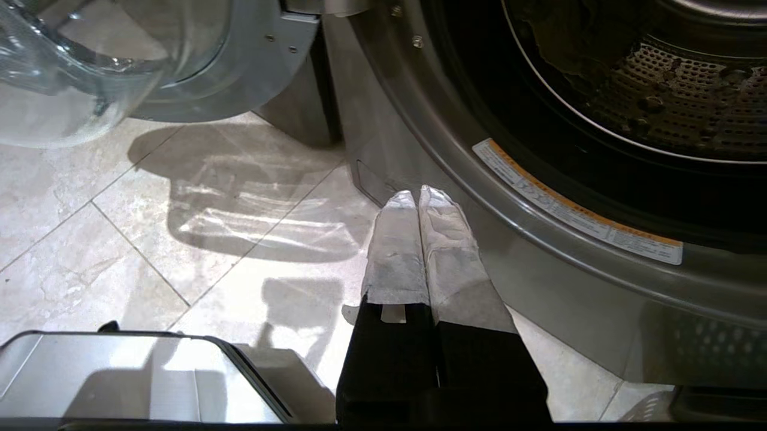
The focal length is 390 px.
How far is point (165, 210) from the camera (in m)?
0.803
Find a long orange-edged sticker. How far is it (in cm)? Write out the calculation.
Location: (574, 216)
Opposite edges: (473, 151), (680, 263)
Size in the image = √((680 − 473)² + (263 − 151)²) = 235 px
True size ≈ 24.6 cm
Depth = focal length × true size ÷ size in the image = 390 × 24.6 ÷ 235 = 40.8 cm
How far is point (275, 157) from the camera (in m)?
0.852
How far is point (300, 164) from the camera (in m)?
0.844
